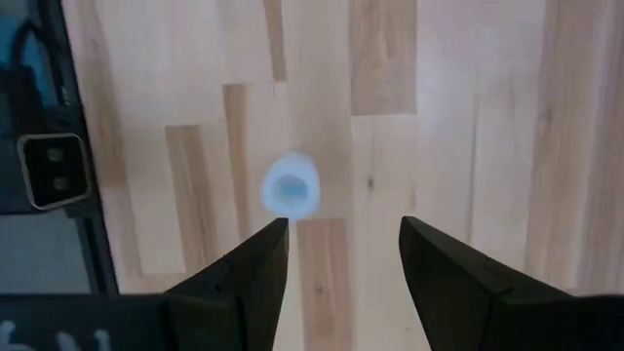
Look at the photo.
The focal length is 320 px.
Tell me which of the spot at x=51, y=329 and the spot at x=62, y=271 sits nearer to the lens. The spot at x=51, y=329
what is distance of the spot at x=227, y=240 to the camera 9.5 in
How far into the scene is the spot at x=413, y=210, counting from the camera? 9.4 in
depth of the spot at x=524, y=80 8.6 in
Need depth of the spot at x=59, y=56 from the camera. 8.2 in
